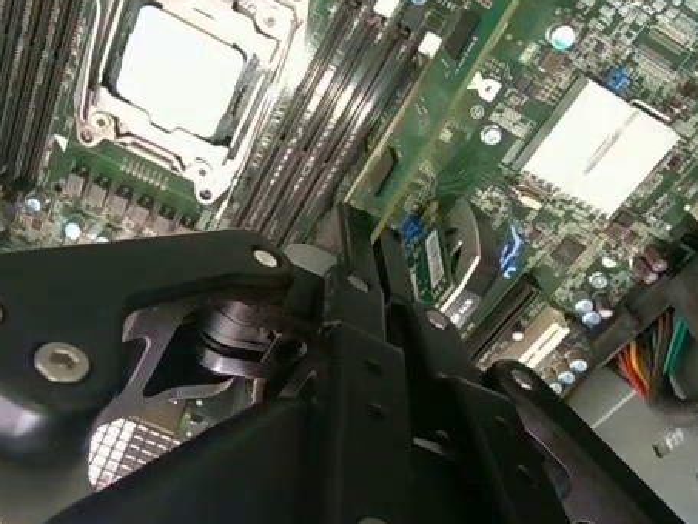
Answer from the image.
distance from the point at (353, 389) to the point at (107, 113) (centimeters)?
My estimate is 20.5 cm.
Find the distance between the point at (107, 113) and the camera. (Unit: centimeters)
The point at (107, 113) sits about 24.7 cm away.
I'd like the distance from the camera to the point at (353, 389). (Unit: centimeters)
Roughly 8.7 cm from the viewpoint.
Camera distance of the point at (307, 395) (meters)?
Its depth is about 0.094 m.
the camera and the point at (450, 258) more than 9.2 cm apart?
yes
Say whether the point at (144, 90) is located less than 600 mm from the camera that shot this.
yes
